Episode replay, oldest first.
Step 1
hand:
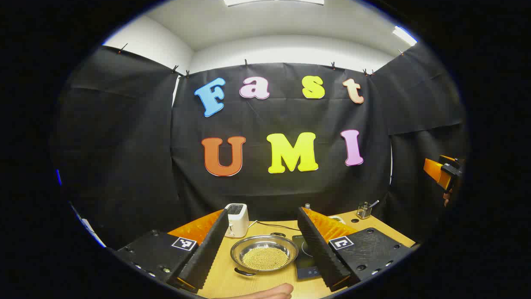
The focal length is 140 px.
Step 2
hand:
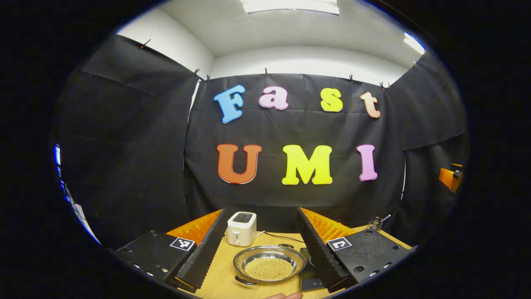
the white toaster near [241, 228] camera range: 501mm
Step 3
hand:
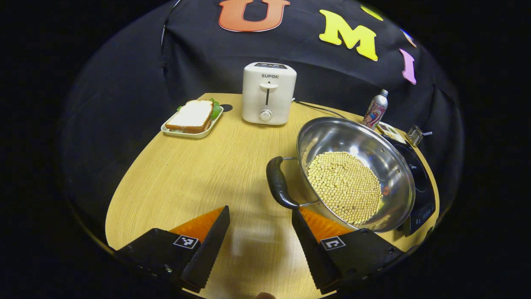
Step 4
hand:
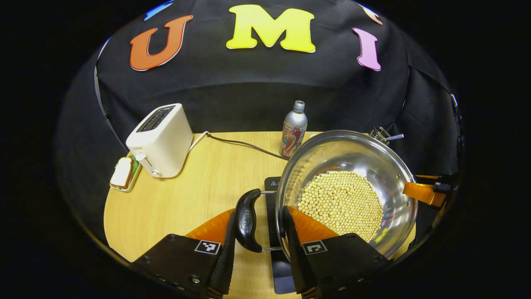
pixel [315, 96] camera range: 512mm
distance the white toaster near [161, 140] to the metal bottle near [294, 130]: 324mm
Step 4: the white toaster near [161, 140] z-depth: 255mm
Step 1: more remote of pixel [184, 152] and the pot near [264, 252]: Pixel [184, 152]
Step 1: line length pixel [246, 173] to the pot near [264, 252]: 570mm
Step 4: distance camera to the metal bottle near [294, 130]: 330mm
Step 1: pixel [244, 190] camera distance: 873mm
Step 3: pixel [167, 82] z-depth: 427mm
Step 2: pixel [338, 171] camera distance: 821mm
